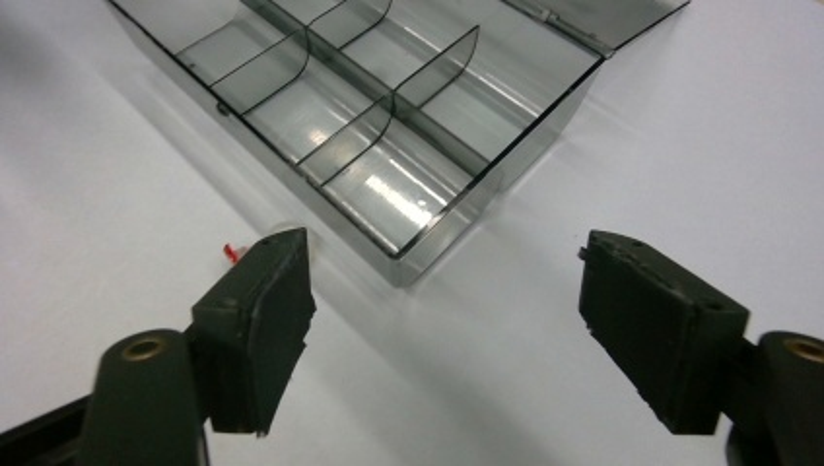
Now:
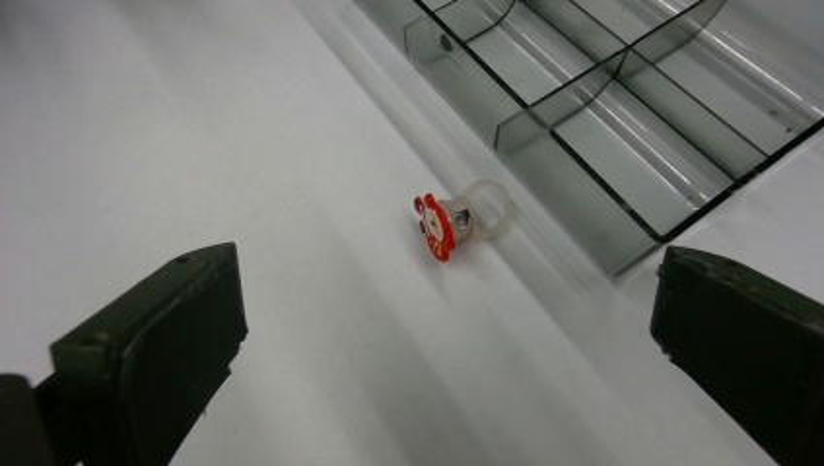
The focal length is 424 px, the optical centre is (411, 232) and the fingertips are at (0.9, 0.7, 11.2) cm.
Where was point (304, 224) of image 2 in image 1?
[124, 288]
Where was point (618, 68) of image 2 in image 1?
[394, 108]
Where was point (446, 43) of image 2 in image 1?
[224, 112]
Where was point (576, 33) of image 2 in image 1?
[358, 81]
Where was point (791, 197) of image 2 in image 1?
[541, 195]
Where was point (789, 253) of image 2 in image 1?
[543, 241]
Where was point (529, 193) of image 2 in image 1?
[327, 226]
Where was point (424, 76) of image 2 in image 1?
[231, 135]
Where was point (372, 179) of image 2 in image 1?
[188, 234]
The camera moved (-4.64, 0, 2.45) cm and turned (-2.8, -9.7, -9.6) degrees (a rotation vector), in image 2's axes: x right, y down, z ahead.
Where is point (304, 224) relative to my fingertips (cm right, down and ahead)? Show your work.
Match in image 1: (124, 288)
Lens distortion: small
Without the rotation = (124, 288) rotated by (2.8, 9.7, 9.6) degrees = (216, 225)
Shift in x = 216 - 304 = -88 px
Pixels from centre = 216 - 411 = -195 px
Depth = (focal length * move right - pixels from centre * move ahead) / shift = (424 * (-4.64) - (-195) * 2.45) / (-88) = (-1967.36 - (-477.75)) / (-88) = -1489.61 / (-88) = 16.9 cm
Right of the camera = (x - centre x) * depth / focal length = (304 - 411) * 16.9 / 424 = -4.3 cm
Down from the camera = (y - centre y) * depth / focal length = (224 - 232) * 16.9 / 424 = -0.3 cm
Offset = (right, down, depth) - fingertips = (-4.3, -0.3, 16.9) - (0.9, 0.7, 11.2) = (-5.2, -1.0, 5.7) cm
Would closing now pinch that exact spot? no
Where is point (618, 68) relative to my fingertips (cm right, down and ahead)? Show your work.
Match in image 1: (394, 108)
Lens distortion: small
Without the rotation = (394, 108) rotated by (2.8, 9.7, 9.6) degrees = (489, 89)
Shift in x = 489 - 618 = -129 px
Pixels from centre = 489 - 411 = 78 px
Depth = (focal length * move right - pixels from centre * move ahead) / shift = (424 * (-4.64) - 78 * 2.45) / (-129) = (-1967.36 - 191.1) / (-129) = -2158.46 / (-129) = 16.7 cm
Right of the camera ~ 8.3 cm
Down from the camera ~ -6.5 cm
Offset = (right, down, depth) - fingertips = (8.3, -6.5, 16.7) - (0.9, 0.7, 11.2) = (7.4, -7.2, 5.5) cm
Would closing now pinch that exact spot? no
